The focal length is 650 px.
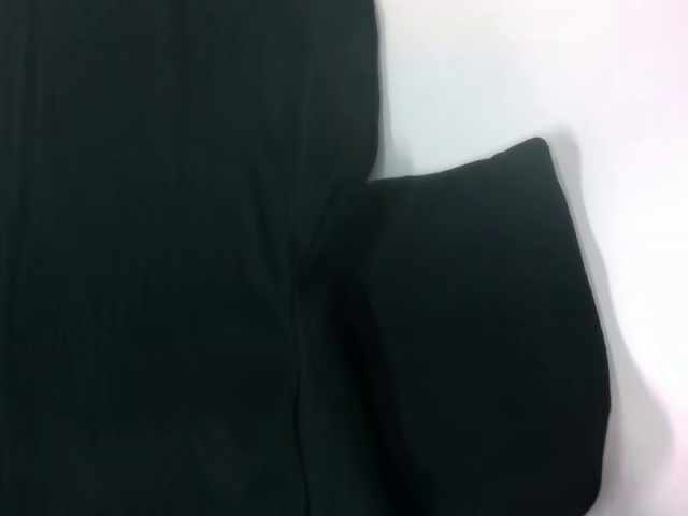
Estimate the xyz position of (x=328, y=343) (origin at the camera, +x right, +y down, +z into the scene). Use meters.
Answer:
(-0.009, 0.033, 0.261)

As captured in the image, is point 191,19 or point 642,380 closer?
point 642,380

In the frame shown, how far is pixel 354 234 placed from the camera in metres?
0.268

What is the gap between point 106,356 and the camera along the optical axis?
0.323 m

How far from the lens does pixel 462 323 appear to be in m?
0.242

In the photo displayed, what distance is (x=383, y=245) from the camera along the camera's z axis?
264 mm

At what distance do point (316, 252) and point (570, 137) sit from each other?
0.108 meters

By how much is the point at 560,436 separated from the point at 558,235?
69 mm

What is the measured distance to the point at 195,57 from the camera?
354mm

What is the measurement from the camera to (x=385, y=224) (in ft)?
0.872

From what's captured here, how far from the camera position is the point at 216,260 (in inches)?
12.01

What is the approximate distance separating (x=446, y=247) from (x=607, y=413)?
0.266 feet

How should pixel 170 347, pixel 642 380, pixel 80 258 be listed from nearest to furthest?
pixel 642 380, pixel 170 347, pixel 80 258

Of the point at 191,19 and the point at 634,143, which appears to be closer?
the point at 634,143

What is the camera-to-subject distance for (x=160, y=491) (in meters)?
0.284

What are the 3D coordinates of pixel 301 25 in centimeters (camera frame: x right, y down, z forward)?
(-2.4, -11.5, 32.0)

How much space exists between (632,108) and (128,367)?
244 millimetres

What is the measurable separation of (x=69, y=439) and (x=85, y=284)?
7.9cm

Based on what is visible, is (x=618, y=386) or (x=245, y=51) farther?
(x=245, y=51)

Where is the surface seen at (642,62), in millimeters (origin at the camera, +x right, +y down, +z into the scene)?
(100, -68, 225)

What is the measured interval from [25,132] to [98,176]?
87 mm

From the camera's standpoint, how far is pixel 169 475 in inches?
11.17

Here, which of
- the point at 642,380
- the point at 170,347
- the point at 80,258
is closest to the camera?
the point at 642,380
